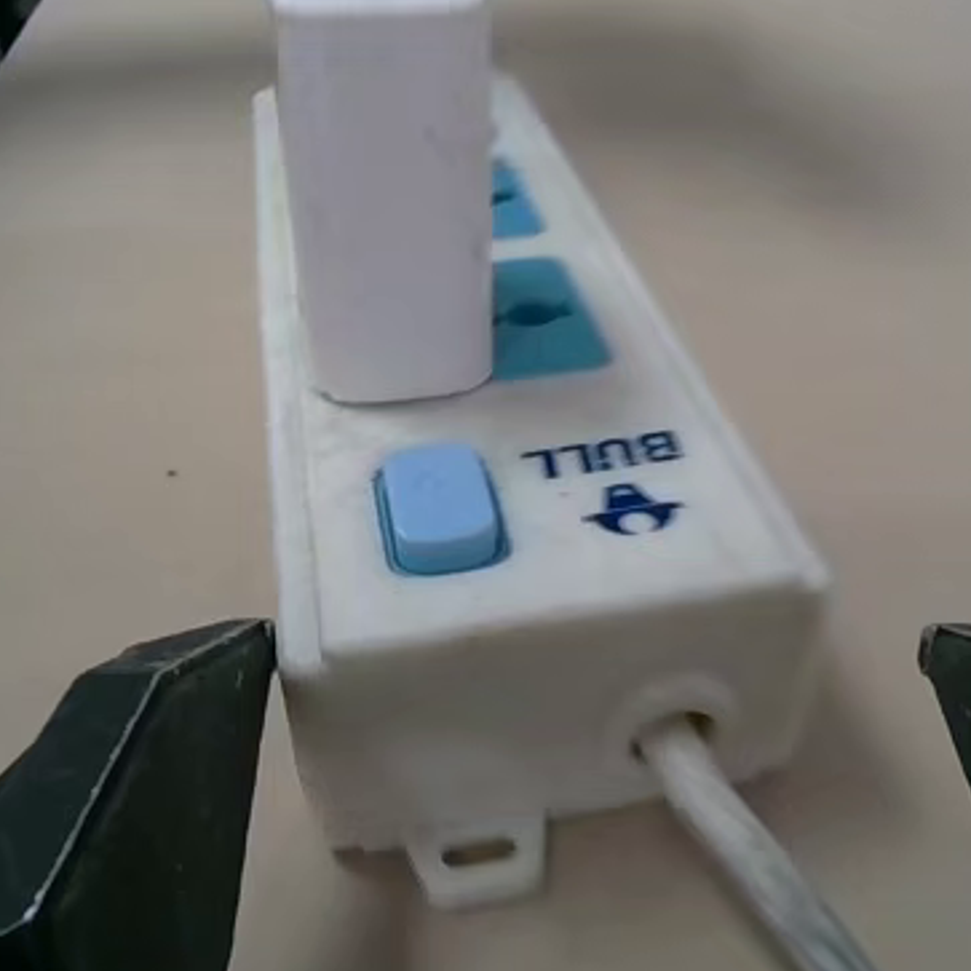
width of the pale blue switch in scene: 1.3 cm
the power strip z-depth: 11.3 cm
